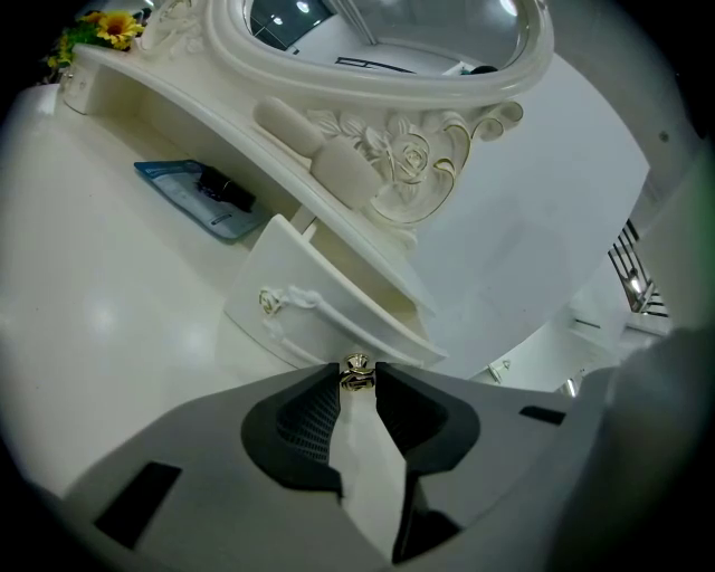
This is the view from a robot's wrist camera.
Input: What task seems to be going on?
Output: Opening or closing a small drawer by its knob
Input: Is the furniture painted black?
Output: No, it's white.
Input: What's the z-distance of the spot at pixel (x=511, y=310) from the camera? Tell me briefly.
Output: Maybe 37.7 centimetres.
Input: Need depth of the drawer at (x=335, y=297) from the camera. Tell me briefly.
Output: About 9.7 centimetres from the camera.
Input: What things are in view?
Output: White dresser, drawer, mirror, blue pouch, yellow flowers, gripper
Input: closer to camera: the spot at pixel (x=475, y=228) or the small brass knob at (x=358, y=373)? Tell me briefly.
Output: It's the small brass knob at (x=358, y=373).
Input: What distance is the spot at pixel (x=247, y=177) from the camera at? Tell me briefly.
Output: Roughly 16.8 centimetres.
